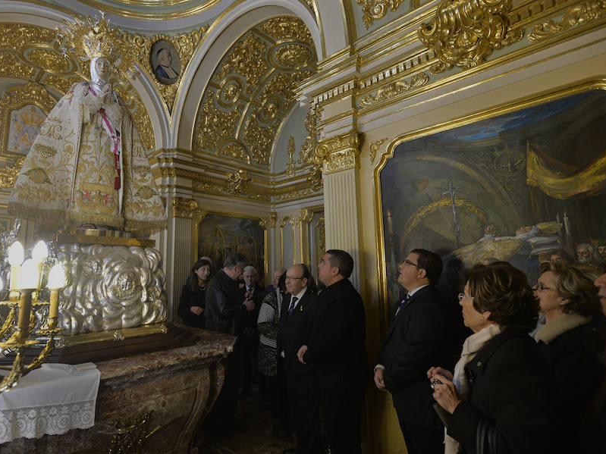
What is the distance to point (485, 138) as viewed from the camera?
299 cm

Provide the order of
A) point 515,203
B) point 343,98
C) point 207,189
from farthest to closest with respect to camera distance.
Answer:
point 207,189 → point 343,98 → point 515,203

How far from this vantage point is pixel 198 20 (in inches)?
260

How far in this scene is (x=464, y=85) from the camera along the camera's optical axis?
318cm

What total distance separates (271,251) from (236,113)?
3344 mm

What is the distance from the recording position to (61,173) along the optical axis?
8.82ft

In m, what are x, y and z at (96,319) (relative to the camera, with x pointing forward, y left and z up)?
(2.44, 1.47, -0.66)

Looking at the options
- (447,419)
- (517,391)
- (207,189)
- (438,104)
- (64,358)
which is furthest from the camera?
(207,189)

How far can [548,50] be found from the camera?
275 centimetres

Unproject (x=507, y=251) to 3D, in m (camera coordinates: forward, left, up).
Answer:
(2.78, -1.62, -0.19)

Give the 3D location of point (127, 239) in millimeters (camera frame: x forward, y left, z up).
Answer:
(2805, 1434, -98)

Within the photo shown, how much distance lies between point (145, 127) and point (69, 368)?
6.31 metres

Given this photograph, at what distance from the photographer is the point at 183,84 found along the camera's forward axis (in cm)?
698

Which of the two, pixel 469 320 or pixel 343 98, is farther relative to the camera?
pixel 343 98

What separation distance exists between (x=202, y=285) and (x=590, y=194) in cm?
434

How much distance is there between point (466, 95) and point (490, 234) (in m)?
1.29

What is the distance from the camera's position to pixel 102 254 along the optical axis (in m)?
2.61

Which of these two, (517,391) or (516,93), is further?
(516,93)

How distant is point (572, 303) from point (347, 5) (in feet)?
12.2

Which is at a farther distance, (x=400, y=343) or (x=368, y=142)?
(x=368, y=142)

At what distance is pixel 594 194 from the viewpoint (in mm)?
2403

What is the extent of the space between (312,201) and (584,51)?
5.78 metres

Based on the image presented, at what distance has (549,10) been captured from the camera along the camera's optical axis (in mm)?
2764
